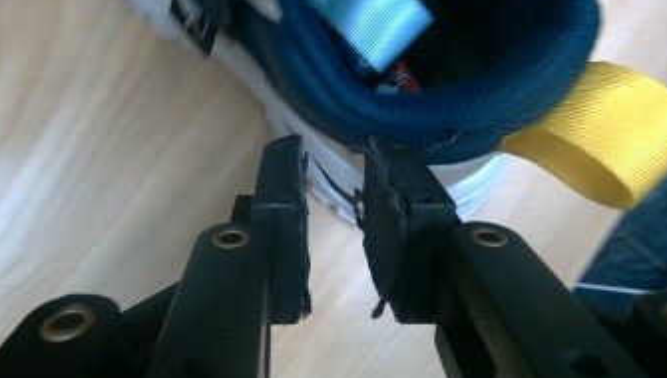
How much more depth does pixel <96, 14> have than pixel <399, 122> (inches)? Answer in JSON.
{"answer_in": 2.4}
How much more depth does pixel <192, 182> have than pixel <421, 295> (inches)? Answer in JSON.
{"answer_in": 3.2}
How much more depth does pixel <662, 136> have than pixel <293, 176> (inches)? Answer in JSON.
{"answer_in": 0.9}
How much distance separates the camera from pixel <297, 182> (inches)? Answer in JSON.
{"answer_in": 3.6}
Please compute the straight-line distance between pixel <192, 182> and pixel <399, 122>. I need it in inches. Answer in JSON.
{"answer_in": 3.9}
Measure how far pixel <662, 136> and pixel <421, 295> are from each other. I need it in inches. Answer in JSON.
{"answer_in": 3.2}
